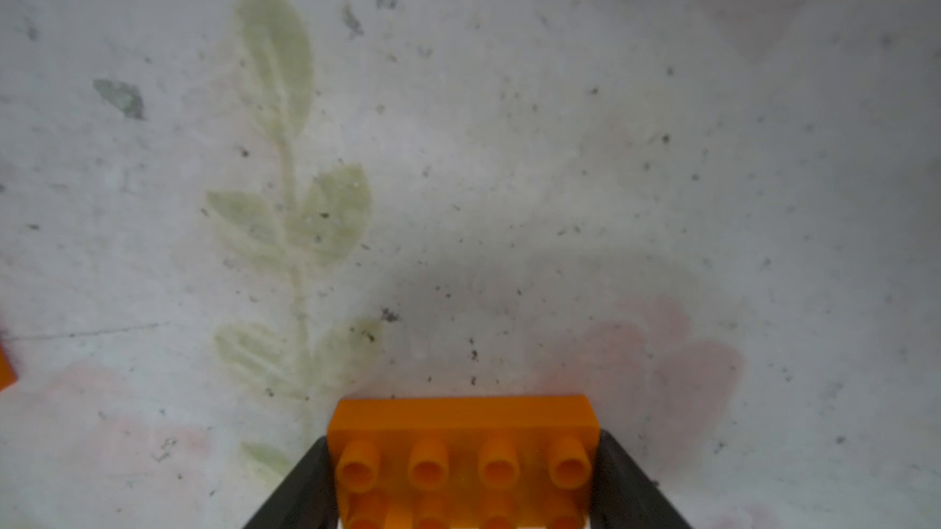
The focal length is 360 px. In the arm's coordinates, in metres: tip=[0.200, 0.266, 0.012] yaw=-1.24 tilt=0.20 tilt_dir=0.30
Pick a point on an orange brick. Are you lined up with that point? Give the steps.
Orange brick: pixel (460, 491)
Spot straight below the gripper: (460, 454)
Gap right in the picture ≈ 0.000 m
Gap up in the picture ≈ -0.003 m
Picture right, in the arm's axes = (cos(yaw), sin(yaw)) = (cos(-1.24), sin(-1.24)) = (0.325, -0.946)
Picture up, in the arm's axes = (-sin(yaw), cos(yaw)) = (0.946, 0.325)
Move = gap right · picture right + gap up · picture up = 0.000 · (0.325, -0.946) + (-0.003) · (0.946, 0.325) = (-0.003, -0.001) m
New position = tip + move = (0.200, 0.266) + (-0.003, -0.001) = (0.197, 0.265) m
Length of the move = √((-0.003)² + (-0.001)²) = 0.003 m
Lined up (within 0.02 m)? 0.003 < 0.02, so yes
